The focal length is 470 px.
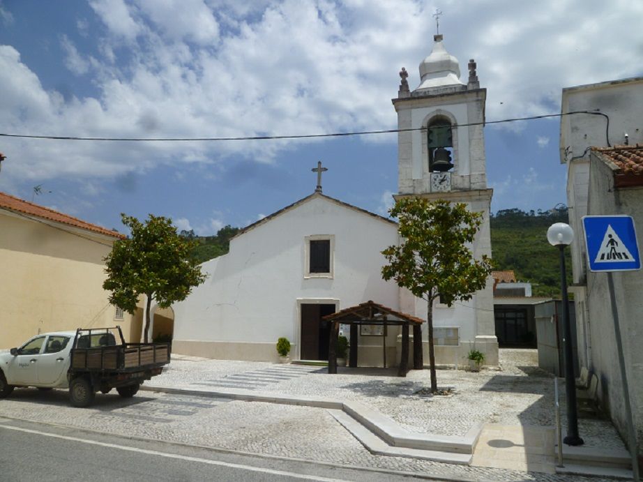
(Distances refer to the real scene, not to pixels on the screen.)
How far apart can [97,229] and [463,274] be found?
52.6 feet

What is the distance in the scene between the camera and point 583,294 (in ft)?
42.7

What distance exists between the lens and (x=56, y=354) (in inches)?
417

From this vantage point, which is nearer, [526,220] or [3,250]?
[3,250]

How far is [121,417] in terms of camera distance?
9.32m

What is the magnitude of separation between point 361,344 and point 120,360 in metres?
10.2

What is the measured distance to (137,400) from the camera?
11.1m

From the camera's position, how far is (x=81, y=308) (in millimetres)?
19953

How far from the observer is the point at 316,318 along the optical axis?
64.7 feet

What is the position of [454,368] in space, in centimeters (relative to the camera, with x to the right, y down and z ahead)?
(476, 457, 1684)

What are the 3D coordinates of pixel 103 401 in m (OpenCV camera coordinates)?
(-5.05, 3.71, 10.88)

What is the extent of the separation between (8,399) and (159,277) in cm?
530

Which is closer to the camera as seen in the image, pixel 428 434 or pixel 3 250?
pixel 428 434

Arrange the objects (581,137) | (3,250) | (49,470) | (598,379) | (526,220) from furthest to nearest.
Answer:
(526,220) → (3,250) → (581,137) → (598,379) → (49,470)

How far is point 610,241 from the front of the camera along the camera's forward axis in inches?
211

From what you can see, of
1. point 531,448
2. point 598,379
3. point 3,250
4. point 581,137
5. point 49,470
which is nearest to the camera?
point 49,470

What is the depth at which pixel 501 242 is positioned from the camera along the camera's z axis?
6638cm

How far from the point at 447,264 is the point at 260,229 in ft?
36.0

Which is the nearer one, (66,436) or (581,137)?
(66,436)

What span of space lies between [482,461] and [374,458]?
60.4 inches

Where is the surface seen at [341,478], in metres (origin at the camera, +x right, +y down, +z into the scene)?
(0.26, 3.06, 6.07)

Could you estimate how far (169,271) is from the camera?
15.2 m

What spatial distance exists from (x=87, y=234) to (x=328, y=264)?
10467 millimetres
